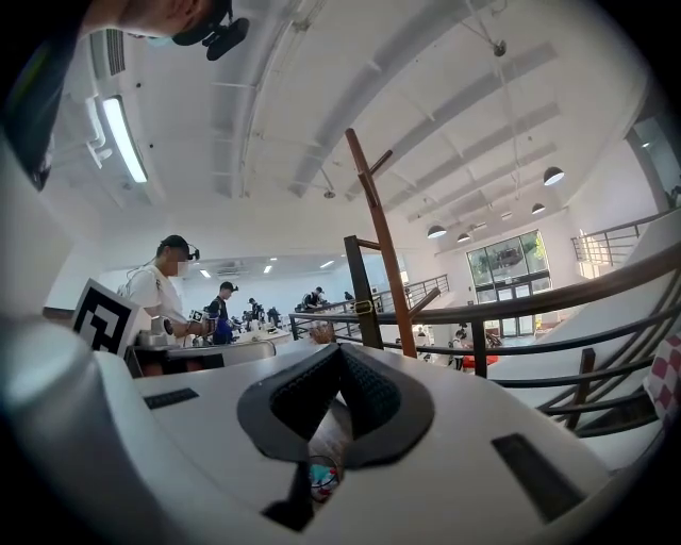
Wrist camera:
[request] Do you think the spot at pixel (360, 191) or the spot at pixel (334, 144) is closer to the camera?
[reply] That's the spot at pixel (334, 144).
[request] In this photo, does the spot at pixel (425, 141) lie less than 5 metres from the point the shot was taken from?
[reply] Yes.
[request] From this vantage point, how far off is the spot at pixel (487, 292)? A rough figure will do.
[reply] Around 5.6 metres.
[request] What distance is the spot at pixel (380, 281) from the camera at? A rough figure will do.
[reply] 5.2 metres.
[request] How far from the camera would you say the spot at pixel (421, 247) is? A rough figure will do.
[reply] About 5.9 metres from the camera.
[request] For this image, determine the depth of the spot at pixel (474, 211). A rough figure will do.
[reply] It's about 4.9 metres away.
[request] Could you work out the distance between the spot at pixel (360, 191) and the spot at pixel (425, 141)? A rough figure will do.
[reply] Roughly 1.9 metres.
